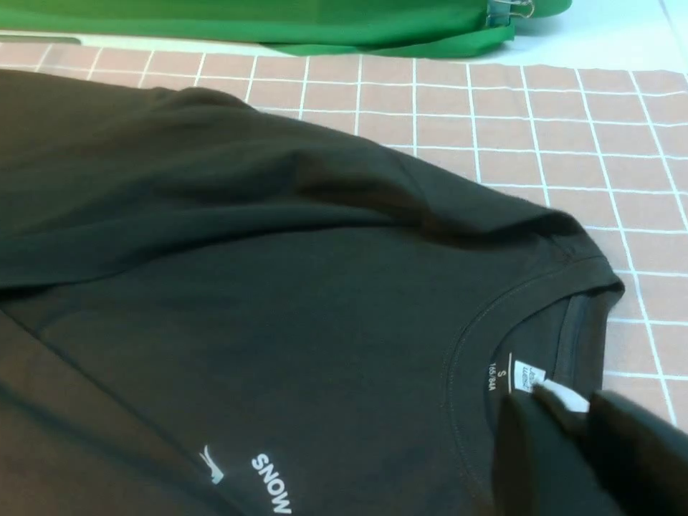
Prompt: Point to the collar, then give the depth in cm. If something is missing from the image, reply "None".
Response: <497, 316>, 41.5 cm

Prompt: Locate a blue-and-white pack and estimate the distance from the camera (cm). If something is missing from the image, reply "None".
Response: None

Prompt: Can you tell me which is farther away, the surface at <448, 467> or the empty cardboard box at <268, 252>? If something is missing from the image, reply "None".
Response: None

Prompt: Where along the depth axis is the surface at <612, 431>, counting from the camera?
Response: 10.0 cm.

